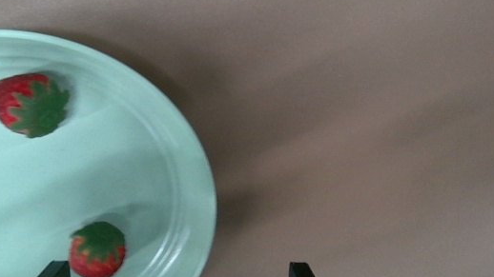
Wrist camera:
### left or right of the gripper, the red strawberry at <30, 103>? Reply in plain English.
That's left.

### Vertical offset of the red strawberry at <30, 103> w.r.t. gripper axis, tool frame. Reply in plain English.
Estimate: 74 mm up.

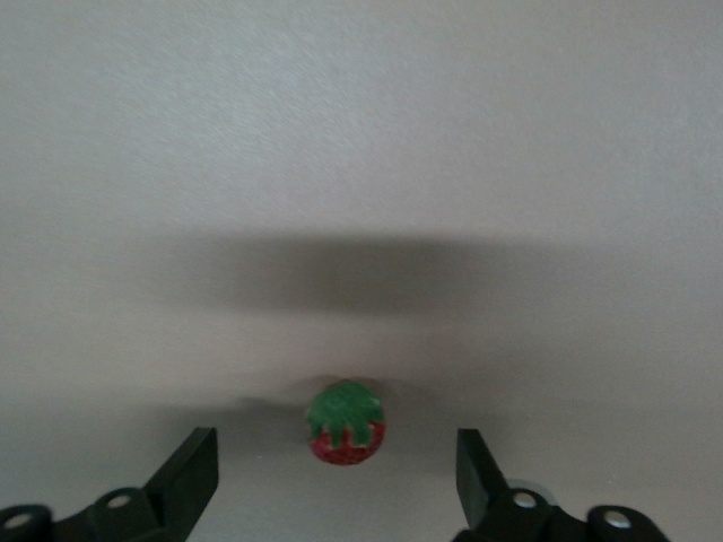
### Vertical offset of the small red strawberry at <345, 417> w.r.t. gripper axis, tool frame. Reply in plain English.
Estimate: 10 mm up.

